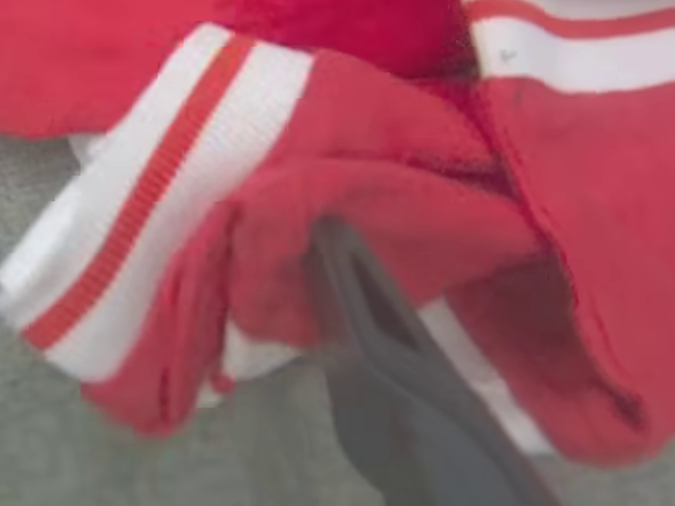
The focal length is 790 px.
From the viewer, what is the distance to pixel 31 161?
0.153m

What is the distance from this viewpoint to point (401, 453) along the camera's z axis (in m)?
0.080

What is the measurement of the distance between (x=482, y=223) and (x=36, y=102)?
3.14 inches

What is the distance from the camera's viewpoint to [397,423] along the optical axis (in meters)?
0.081

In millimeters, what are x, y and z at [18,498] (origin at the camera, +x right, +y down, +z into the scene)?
(-53, 42, 128)

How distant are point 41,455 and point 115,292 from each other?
1.90 inches

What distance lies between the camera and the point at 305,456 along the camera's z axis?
0.145 metres

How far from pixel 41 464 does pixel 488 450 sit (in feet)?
0.284

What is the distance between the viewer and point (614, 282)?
4.94 inches

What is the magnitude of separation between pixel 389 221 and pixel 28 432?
0.072 m

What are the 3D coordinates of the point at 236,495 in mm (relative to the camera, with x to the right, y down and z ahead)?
(-18, 42, 139)

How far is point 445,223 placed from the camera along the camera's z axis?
120 mm

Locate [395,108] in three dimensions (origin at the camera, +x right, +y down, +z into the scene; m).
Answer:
(0.008, -0.022, 0.122)

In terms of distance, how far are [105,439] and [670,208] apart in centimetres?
10.1

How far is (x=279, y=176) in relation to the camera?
0.349 feet

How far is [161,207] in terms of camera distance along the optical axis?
10.3cm

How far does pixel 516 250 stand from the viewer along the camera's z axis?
0.123m
